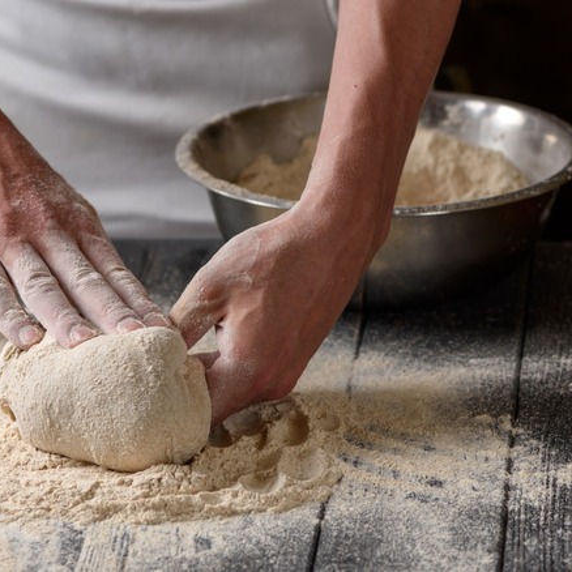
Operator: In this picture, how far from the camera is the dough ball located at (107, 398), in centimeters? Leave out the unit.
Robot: 127.2
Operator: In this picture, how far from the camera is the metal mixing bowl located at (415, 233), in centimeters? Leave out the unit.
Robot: 143.6
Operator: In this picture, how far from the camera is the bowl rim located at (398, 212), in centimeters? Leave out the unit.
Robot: 142.0
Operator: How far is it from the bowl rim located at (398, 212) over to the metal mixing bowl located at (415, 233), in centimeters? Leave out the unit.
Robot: 2.7
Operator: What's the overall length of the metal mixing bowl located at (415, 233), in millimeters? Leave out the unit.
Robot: 291
